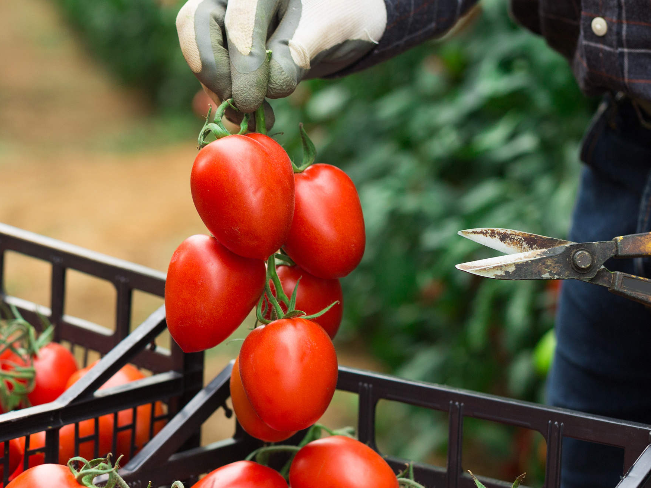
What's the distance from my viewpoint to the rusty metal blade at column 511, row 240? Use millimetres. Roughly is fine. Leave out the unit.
1022
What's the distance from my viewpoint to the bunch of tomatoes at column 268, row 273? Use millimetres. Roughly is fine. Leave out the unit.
1032
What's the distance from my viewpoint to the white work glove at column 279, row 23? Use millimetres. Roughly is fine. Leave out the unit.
1089
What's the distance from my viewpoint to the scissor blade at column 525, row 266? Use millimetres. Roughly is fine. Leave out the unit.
1008
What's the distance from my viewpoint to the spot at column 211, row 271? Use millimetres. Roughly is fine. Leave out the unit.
1005
